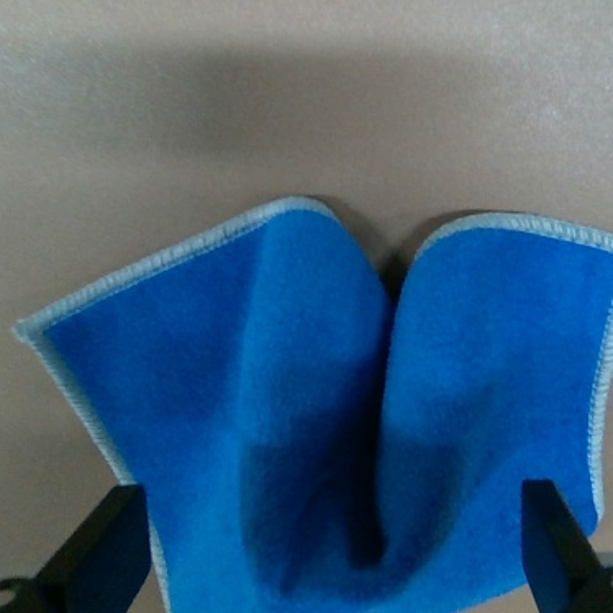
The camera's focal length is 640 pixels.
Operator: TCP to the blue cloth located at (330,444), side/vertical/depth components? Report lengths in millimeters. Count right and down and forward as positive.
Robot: [-3, -7, 13]
